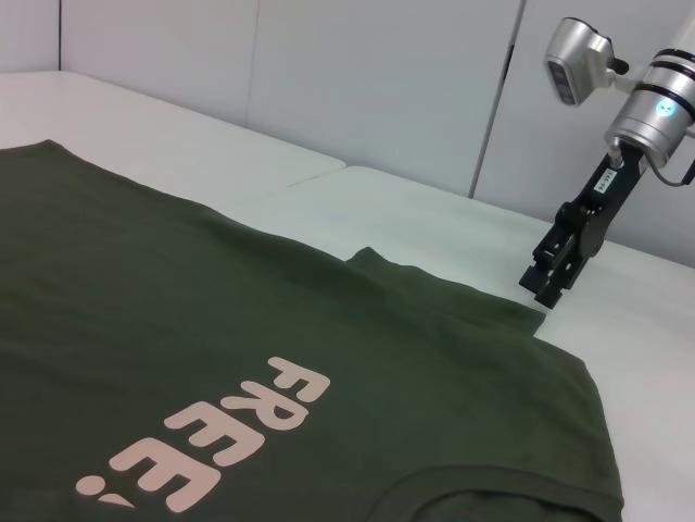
Question: Check which of the spot at pixel (288, 128) and the spot at pixel (123, 206) is farther from the camera.
Answer: The spot at pixel (288, 128)

Question: nearer the camera? the spot at pixel (543, 87) or the spot at pixel (148, 447)
Answer: The spot at pixel (148, 447)

Question: Estimate the true distance between the spot at pixel (675, 268) and the spot at pixel (288, 128). Roughly is fine.
Answer: 56 cm

Question: How far back from the lens is the spot at pixel (196, 314)? Roughly is fine.
Answer: 49 cm

Question: Give me the range from the camera to the spot at pixel (175, 78). Roughly is fine.
Answer: 107 cm

Question: depth from camera for the spot at pixel (675, 268)
Roughly is fine.
Answer: 78 cm

Question: how far is the spot at pixel (196, 314) from the spot at pixel (148, 447) in real life
Roughly is fine.
Answer: 15 cm

